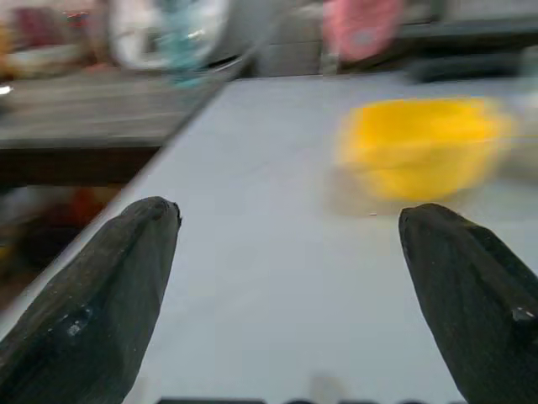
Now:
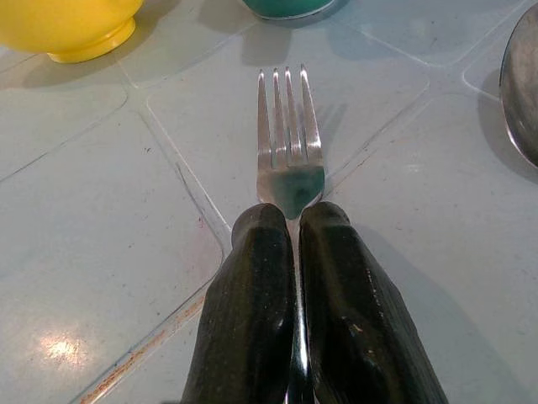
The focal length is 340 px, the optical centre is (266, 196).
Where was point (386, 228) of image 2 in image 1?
out of view
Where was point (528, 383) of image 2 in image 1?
out of view
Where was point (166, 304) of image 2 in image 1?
out of view
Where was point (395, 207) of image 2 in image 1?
out of view
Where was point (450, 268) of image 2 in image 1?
out of view
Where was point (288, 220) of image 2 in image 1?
out of view
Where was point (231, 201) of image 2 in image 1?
out of view
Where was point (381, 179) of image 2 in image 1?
out of view
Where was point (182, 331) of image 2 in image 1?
out of view
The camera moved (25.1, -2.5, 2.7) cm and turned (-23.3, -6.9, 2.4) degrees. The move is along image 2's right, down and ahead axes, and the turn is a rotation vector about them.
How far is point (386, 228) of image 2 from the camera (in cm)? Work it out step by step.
In image 1: out of view, so can't triangulate
Depth ≈ 10.2 cm
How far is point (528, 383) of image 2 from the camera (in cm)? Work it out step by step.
In image 1: out of view, so can't triangulate
Depth ≈ 7.4 cm
